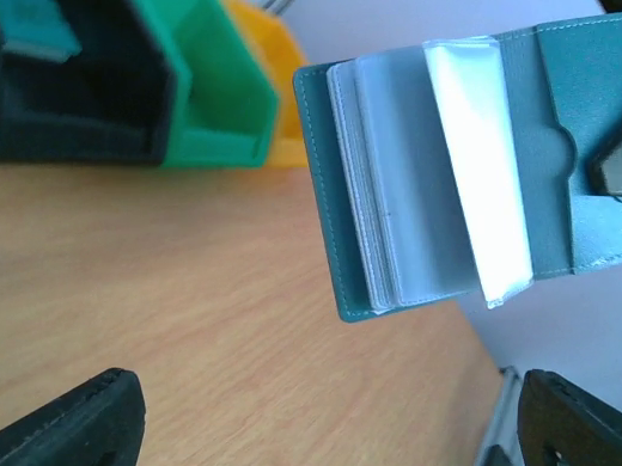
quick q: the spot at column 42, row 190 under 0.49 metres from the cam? Yes
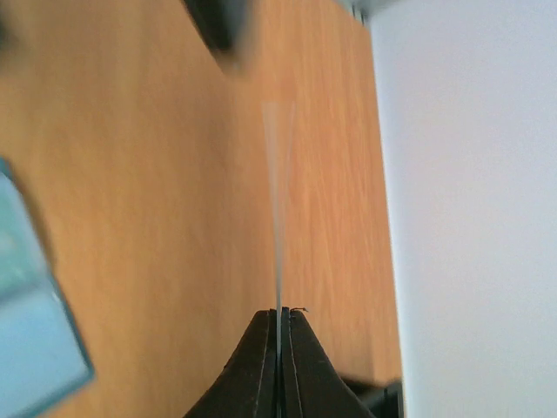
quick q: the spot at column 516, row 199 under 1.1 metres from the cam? Yes
